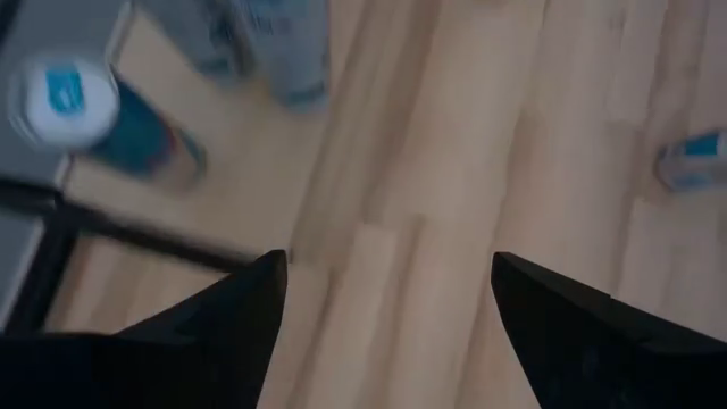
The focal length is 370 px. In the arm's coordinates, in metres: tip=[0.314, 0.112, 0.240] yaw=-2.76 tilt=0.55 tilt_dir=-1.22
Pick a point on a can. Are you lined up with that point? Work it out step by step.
Can: at (80, 113)
Where the gripper would land: (371, 280)
Offset right in the picture ≈ -0.151 m
Offset up in the picture ≈ 0.080 m
Picture right, in the arm's axes = (cos(yaw), sin(yaw)) = (cos(-2.76), sin(-2.76)) = (-0.928, -0.372)
Picture up, in the arm's axes = (-sin(yaw), cos(yaw)) = (0.372, -0.928)
Move = offset right × picture right + offset up × picture up = -0.151 × (-0.928, -0.372) + 0.080 × (0.372, -0.928) = (0.170, -0.018) m
Target = tip + move = (0.314, 0.112) + (0.170, -0.018) = (0.484, 0.094) m
Length of the move = √(0.170² + (-0.018)²) = 0.171 m
Lined up (within 0.02 m)? 0.171 ≥ 0.02, so no
